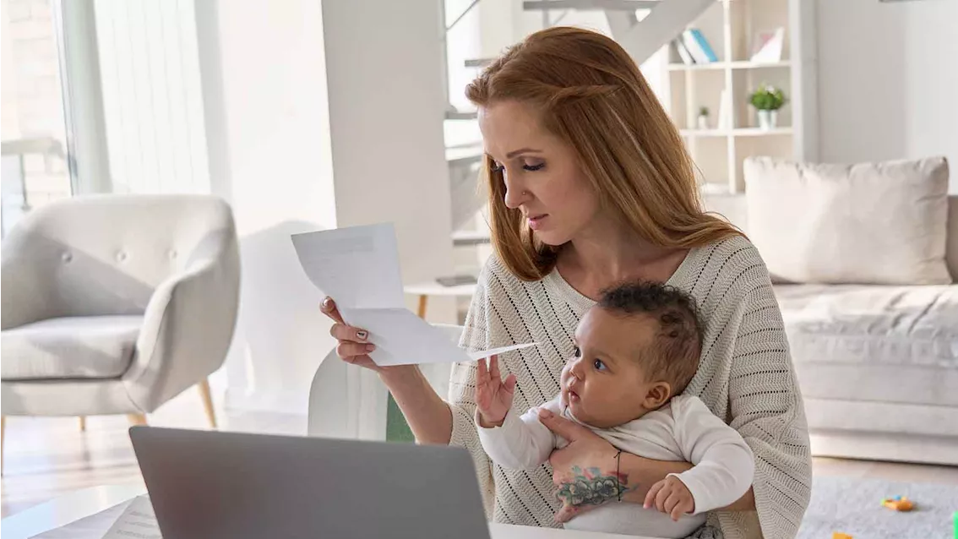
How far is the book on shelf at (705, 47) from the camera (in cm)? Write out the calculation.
Opposite edges: (692, 28), (715, 62)
Physical span ≈ 22.3 cm
Span in the image = sqrt((715 - 692)^2 + (62 - 28)^2) = 41 px
Focal length ≈ 1240 px
Distance from the camera = focal length * physical span / span in the image = 1240 * 22.3 / 41 = 674.4 cm
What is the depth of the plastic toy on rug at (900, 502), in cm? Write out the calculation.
Opposite edges: (881, 503), (915, 503)
Physical span ≈ 9.0 cm
Span in the image = 915 - 881 = 34 px
Distance from the camera = focal length * physical span / span in the image = 1240 * 9.0 / 34 = 328.2 cm
